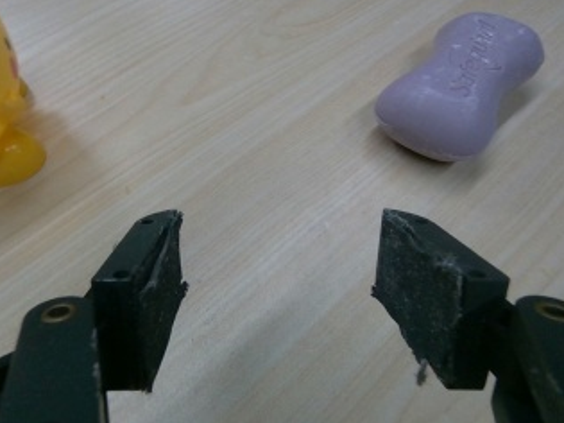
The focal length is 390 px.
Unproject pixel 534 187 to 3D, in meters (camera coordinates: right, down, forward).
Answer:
(0.112, -0.011, 0.182)

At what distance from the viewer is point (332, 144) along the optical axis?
0.197 meters

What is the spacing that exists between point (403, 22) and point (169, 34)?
0.150 m

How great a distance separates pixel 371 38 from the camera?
0.796ft

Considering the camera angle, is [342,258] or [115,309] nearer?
[115,309]

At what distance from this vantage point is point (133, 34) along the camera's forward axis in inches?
9.79

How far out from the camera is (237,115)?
20.8 cm

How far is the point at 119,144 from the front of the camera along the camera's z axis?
7.75 inches

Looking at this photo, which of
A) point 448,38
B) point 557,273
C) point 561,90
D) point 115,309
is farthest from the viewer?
point 561,90

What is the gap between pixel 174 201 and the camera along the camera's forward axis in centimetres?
17.8

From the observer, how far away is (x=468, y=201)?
0.178m

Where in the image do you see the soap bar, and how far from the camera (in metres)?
[461,83], 0.171 metres

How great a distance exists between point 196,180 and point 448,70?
12.3 centimetres

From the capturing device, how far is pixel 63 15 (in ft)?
0.864

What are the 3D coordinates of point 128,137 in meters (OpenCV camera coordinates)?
(-0.082, -0.039, 0.200)

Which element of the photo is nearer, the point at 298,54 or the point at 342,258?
the point at 342,258

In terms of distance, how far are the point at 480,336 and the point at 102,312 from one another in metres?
0.068

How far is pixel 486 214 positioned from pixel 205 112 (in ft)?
0.476
